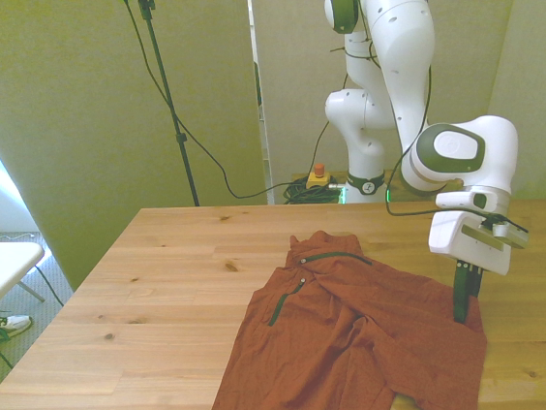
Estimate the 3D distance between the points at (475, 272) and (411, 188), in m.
0.199
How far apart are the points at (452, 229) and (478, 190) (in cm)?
9.7
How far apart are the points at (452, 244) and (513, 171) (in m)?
0.179
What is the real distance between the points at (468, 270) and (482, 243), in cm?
5.3
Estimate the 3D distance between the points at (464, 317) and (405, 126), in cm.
37.7
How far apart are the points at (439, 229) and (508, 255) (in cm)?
18.3
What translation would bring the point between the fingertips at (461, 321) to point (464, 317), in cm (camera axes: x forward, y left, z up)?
-1.2, 0.0, 0.9
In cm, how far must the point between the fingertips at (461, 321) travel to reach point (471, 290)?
5.4
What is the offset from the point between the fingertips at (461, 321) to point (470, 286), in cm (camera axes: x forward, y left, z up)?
-0.6, -1.3, 5.8
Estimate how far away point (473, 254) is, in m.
0.605
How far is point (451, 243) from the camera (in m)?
0.568
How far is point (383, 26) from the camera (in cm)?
69.1
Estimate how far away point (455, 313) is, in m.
0.621
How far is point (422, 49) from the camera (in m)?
0.660
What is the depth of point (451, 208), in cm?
58.4
